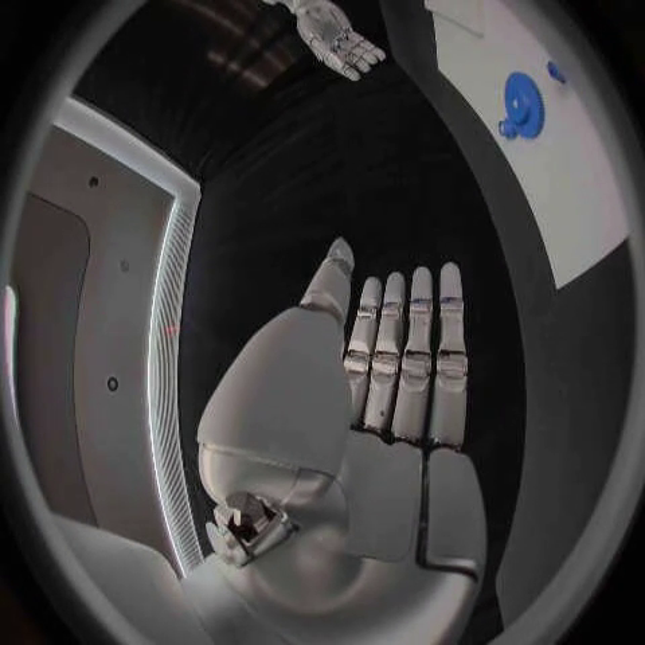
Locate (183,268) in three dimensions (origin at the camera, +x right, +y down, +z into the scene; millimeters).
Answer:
(-1244, -397, 1293)

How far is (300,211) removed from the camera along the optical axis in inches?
31.52

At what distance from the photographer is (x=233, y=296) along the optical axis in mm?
968

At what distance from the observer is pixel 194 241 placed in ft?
4.274

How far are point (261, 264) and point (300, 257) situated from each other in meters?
0.241

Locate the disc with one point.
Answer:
(520, 101)

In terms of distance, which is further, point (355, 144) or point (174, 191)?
point (174, 191)

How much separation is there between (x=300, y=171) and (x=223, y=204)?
0.695 m

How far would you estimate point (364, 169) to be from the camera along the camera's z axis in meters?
0.669

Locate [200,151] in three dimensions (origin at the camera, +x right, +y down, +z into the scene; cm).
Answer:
(-108.1, -121.1, 109.8)

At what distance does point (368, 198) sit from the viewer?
0.656 metres

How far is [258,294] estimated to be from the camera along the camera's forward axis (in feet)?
2.864

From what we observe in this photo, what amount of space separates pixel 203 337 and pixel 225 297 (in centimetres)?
32.2

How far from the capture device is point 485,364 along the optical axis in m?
0.419

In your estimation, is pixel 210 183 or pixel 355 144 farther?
pixel 210 183

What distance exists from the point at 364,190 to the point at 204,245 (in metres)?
1.223

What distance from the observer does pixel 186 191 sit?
4.057ft

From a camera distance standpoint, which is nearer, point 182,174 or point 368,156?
point 368,156
